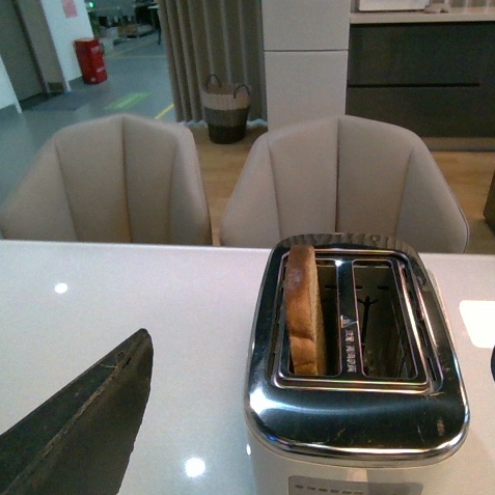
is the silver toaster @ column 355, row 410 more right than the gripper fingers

Yes

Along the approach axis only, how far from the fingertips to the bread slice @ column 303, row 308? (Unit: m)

0.166 meters

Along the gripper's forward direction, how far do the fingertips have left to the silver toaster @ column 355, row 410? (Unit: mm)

101 millimeters

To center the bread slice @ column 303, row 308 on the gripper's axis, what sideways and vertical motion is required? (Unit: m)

0.003 meters to the right; 0.117 meters down

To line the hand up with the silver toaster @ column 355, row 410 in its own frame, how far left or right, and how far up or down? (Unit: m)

0.035 meters to the right; 0.148 meters down

